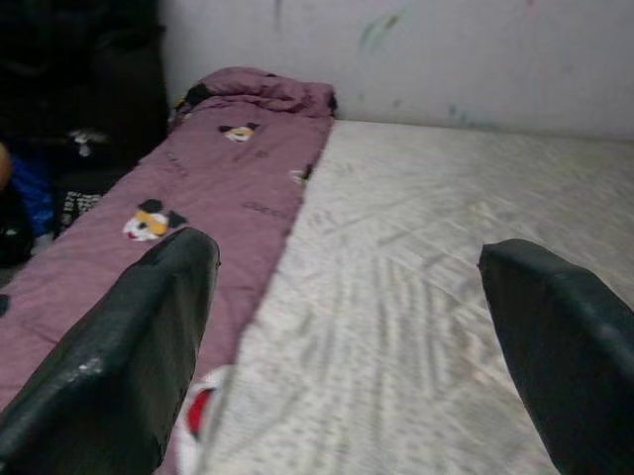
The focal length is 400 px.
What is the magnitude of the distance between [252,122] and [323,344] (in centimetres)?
82.8

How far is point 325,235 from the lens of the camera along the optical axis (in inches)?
31.84

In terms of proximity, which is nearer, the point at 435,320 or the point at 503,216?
the point at 435,320

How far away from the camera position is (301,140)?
3.669 feet

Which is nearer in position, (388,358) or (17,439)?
(17,439)

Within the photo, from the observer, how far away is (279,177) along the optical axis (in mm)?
931

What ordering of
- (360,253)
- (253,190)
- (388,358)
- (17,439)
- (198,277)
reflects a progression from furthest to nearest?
(253,190) > (360,253) > (388,358) > (198,277) > (17,439)

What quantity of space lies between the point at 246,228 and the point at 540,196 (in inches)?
27.65

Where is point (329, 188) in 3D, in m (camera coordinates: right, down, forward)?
(0.027, -0.105, 0.965)

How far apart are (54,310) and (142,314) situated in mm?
655

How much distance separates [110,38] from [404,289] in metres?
0.910

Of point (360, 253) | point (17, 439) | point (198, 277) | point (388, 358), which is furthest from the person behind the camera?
point (360, 253)

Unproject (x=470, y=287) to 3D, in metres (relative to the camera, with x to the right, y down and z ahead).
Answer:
(0.260, 0.093, 0.692)

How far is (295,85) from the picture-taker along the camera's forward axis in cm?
127.5

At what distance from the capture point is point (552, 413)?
7.4 cm

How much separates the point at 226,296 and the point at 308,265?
0.171m

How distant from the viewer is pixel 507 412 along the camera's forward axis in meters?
0.502

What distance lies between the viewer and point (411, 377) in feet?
1.771

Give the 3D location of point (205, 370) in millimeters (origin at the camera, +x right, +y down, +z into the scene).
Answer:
(-140, 172, 507)

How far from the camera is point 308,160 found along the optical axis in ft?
3.362

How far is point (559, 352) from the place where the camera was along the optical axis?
72 millimetres

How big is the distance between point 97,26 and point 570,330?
45.43 inches

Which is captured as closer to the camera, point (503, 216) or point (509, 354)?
point (509, 354)
